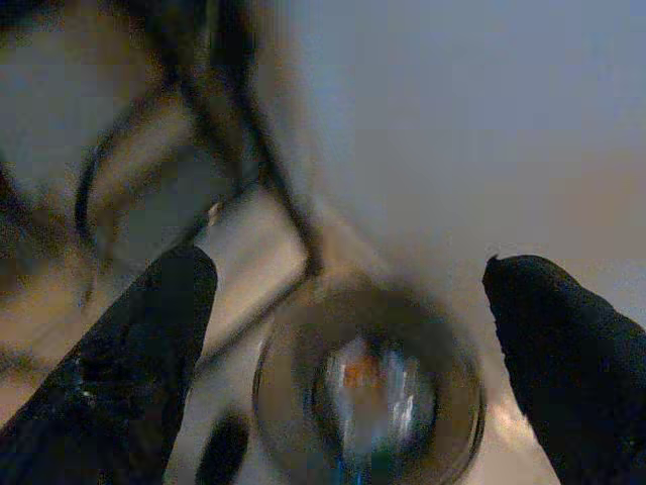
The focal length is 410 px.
From the viewpoint of this photo, pixel x=343, y=227 is 0.638 metres away.
The estimated distance from pixel x=546, y=324 to pixel x=440, y=399 is 0.538 metres.
Of pixel x=304, y=238 and pixel x=440, y=399, the one nearer the lens is pixel x=440, y=399.
